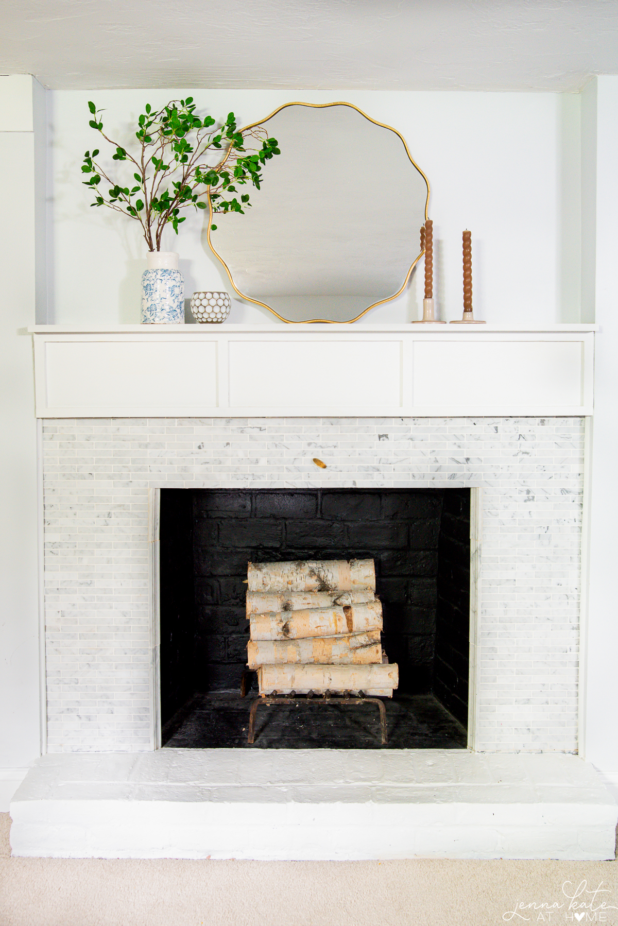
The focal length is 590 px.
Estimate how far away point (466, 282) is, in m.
1.943
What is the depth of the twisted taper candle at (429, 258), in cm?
196.1
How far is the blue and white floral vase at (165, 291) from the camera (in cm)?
192.1
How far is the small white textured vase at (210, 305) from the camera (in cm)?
194.6
